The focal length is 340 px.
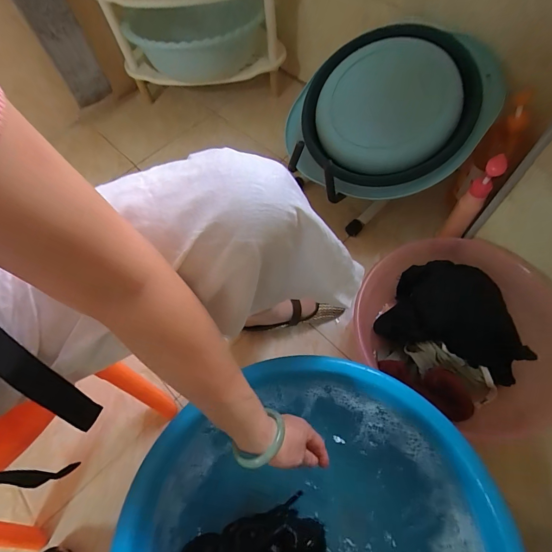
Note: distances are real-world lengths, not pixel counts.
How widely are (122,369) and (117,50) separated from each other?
854 mm

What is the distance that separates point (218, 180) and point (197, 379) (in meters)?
0.172

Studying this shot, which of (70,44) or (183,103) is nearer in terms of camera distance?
(70,44)

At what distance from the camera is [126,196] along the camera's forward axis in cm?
28.4

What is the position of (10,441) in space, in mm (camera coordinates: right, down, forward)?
(-323, 202, 410)

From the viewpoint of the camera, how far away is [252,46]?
88.9cm

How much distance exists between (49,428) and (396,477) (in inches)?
24.94

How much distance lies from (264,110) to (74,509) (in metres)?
1.085

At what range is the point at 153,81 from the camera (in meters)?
0.967

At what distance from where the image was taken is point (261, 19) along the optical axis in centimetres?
85.0

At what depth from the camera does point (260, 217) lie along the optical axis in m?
0.270

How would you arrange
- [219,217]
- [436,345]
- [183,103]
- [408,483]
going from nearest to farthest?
[219,217] → [408,483] → [436,345] → [183,103]

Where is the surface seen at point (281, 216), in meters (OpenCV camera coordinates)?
(0.004, -0.050, 0.283)

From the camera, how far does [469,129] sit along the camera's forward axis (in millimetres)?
609

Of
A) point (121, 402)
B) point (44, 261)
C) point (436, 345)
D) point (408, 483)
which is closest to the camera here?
point (44, 261)

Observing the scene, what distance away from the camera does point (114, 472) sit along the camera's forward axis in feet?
2.040

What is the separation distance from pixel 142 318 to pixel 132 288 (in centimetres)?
2.6

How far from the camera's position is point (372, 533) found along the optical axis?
1.489ft

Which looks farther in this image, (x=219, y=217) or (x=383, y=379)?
(x=383, y=379)

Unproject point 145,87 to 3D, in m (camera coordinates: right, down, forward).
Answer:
(-0.385, -0.558, 0.997)

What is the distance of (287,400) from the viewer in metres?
0.527

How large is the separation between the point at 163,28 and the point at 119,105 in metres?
0.296

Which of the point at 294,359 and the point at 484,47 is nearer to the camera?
the point at 294,359
